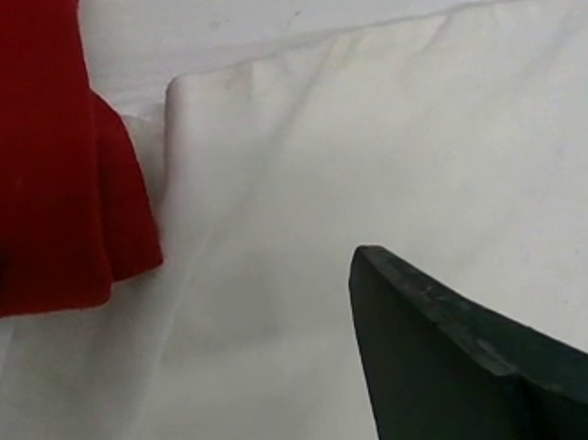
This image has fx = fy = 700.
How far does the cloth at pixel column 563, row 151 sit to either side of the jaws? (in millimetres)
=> 128 millimeters to the right
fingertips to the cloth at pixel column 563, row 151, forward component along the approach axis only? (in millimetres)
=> Around 74 millimeters
